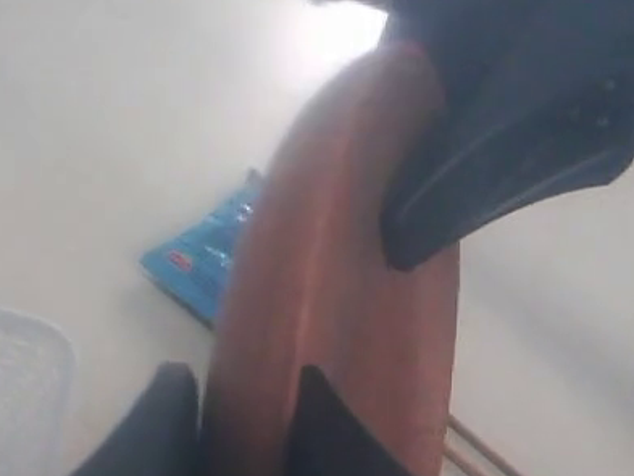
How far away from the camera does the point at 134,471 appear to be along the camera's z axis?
0.08 meters

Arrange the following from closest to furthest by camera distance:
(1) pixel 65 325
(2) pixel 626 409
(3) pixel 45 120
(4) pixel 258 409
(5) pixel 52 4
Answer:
(4) pixel 258 409 < (1) pixel 65 325 < (3) pixel 45 120 < (5) pixel 52 4 < (2) pixel 626 409

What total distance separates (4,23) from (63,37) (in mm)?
41

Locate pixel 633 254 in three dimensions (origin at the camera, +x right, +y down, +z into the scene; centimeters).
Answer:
(29.6, 1.5, 78.5)

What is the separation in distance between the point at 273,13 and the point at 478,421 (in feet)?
1.27

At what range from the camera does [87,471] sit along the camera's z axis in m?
0.08

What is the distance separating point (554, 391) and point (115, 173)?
350 mm

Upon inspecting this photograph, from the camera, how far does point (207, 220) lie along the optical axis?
1.653 ft

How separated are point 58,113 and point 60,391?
25.3cm

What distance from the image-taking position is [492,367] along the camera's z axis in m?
0.58

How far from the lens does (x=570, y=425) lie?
58.5 cm

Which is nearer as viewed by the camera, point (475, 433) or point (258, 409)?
point (258, 409)

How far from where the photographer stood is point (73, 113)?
0.50 meters

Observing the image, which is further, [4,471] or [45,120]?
[45,120]

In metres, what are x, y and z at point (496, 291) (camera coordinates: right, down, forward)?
(0.138, 0.041, 0.634)

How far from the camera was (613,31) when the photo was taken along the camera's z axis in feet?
0.64

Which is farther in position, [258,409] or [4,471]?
[4,471]

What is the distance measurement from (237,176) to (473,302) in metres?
0.20

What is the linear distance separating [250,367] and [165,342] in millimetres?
347

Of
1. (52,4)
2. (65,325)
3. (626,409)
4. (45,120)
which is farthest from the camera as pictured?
(626,409)

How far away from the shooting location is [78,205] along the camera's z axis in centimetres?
45.9

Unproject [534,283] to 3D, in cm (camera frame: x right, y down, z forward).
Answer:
(17.5, 3.6, 66.7)

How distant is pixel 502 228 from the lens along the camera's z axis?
2.270 ft
